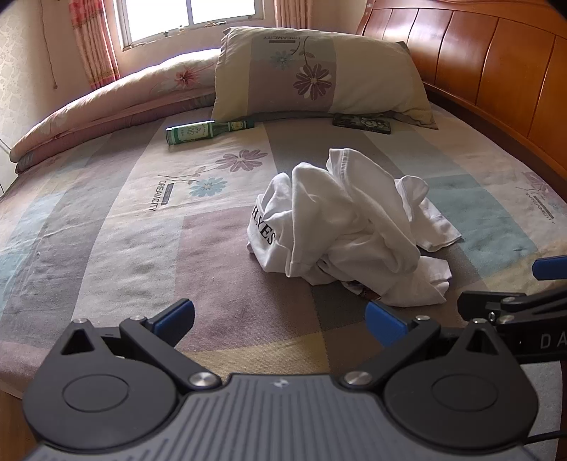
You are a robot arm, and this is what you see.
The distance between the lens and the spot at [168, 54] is 1856 mm.
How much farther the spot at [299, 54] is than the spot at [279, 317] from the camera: 321 mm.
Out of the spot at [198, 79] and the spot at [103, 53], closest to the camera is the spot at [198, 79].
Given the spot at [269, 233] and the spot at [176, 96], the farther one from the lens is the spot at [176, 96].
